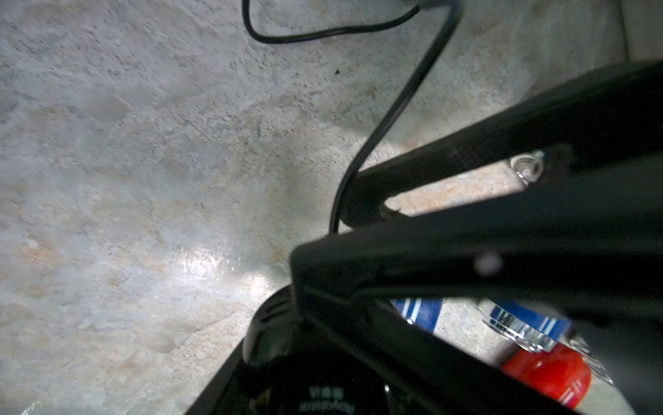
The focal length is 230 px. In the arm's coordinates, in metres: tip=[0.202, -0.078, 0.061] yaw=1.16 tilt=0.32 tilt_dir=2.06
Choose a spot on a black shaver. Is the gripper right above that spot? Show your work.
Black shaver: pixel (273, 334)
Where the gripper would land: (310, 279)
Gap right in the picture ≈ -0.020 m
Gap up in the picture ≈ 0.014 m (as if seen from straight overhead; perspective puts the point's pixel below the landing spot)
Picture right, in the arm's axes = (cos(yaw), sin(yaw)) = (cos(1.16), sin(1.16)) = (0.399, 0.917)
Picture up, in the arm's axes = (-sin(yaw), cos(yaw)) = (-0.917, 0.399)
Move = gap right * picture right + gap up * picture up = -0.020 * (0.399, 0.917) + 0.014 * (-0.917, 0.399) = (-0.021, -0.013) m
New position = tip + move = (0.202, -0.078) + (-0.021, -0.013) = (0.181, -0.091) m
Length of the move = sqrt((-0.021)^2 + (-0.013)^2) = 0.025 m
Lined up (within 0.02 m)? 0.025 >= 0.02, so no
